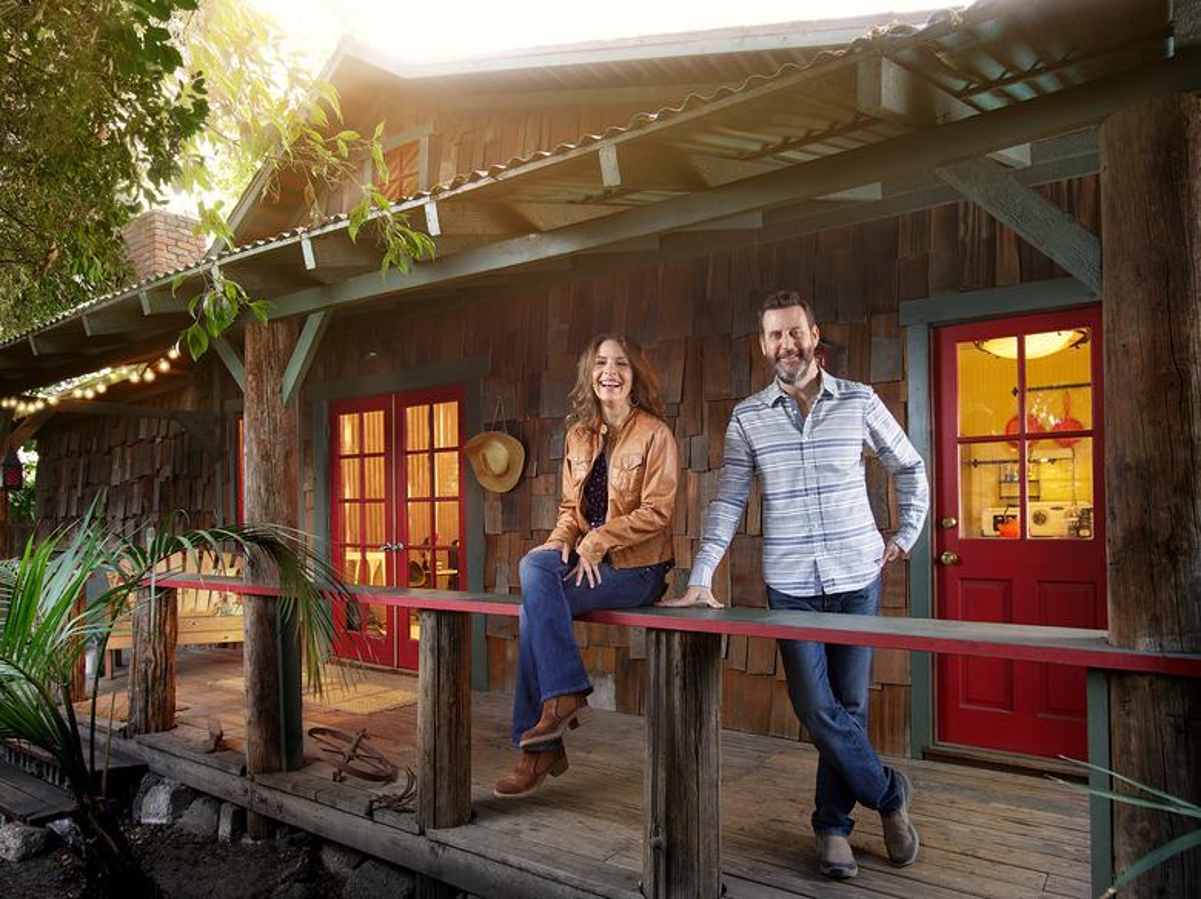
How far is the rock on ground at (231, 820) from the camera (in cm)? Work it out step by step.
Edges: (230, 803), (230, 842)
Real span ≈ 17.7 cm
Span in pixels = 842 - 803 = 39 px
Focal length ≈ 880 px
Depth = focal length · real span / span in pixels = 880 · 17.7 / 39 = 399.4 cm
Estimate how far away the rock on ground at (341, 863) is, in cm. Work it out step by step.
Edges: (321, 847), (360, 862)
Real span ≈ 16.9 cm
Span in pixels = √((360 - 321)² + (862 - 847)²) = 42 px
Depth = focal length · real span / span in pixels = 880 · 16.9 / 42 = 354.1 cm
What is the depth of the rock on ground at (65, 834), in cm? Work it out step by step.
Edges: (57, 819), (77, 846)
Real span ≈ 16.5 cm
Span in pixels = √((77 - 57)² + (846 - 819)²) = 34 px
Depth = focal length · real span / span in pixels = 880 · 16.5 / 34 = 427.1 cm
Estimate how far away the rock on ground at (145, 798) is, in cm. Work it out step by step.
Edges: (151, 773), (143, 824)
Real span ≈ 26.2 cm
Span in pixels = √((151 - 143)² + (824 - 773)²) = 52 px
Depth = focal length · real span / span in pixels = 880 · 26.2 / 52 = 443.4 cm
